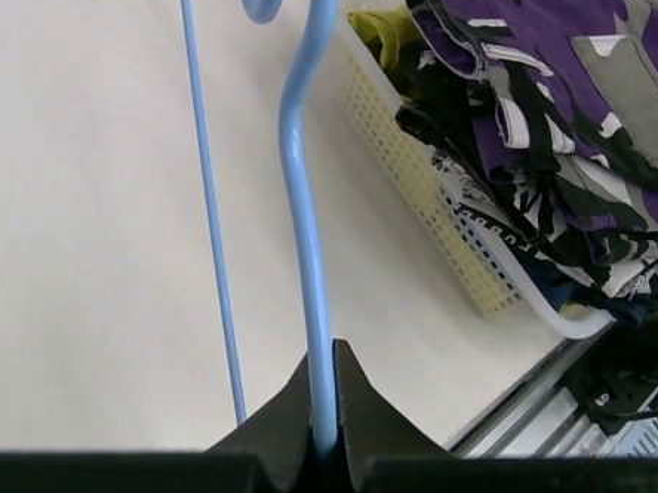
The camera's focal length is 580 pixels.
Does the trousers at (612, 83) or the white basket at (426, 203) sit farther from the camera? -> The white basket.
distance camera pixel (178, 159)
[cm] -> Around 48.4 cm.
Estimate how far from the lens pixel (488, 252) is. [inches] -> Around 17.9 in.
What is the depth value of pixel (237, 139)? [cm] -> Around 51.4 cm.
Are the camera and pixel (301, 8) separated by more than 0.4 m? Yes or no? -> Yes.
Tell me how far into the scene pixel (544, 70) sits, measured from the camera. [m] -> Around 0.378 m.
